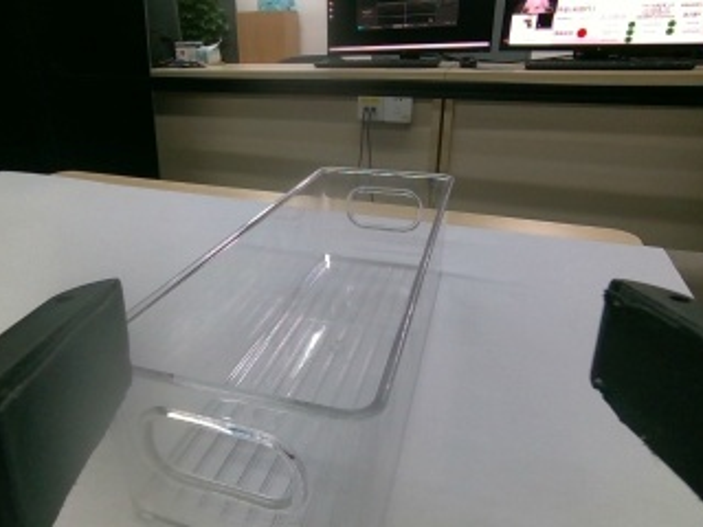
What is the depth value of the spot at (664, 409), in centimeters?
7.5 centimeters
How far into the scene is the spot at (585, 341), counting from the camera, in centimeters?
28.7 centimeters
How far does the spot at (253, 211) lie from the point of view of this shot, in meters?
0.486 meters
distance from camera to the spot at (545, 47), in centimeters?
161.8 centimeters
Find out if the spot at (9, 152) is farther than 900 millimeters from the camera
Yep
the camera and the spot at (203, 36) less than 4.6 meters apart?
Yep
